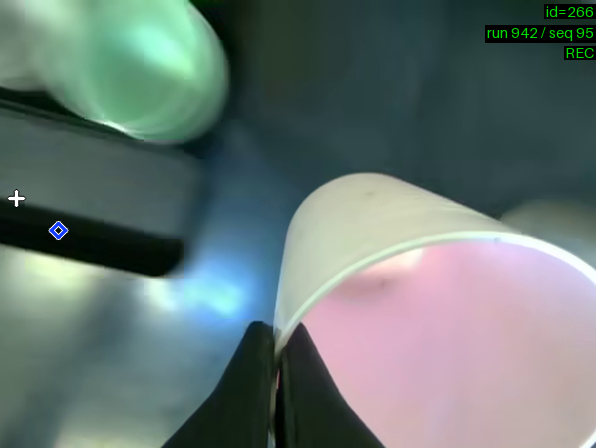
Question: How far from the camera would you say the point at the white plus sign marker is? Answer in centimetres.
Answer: 27.2 cm.

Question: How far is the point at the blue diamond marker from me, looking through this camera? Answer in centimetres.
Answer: 28.5 cm.

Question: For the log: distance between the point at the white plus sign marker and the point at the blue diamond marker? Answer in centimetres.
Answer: 3.7 cm.

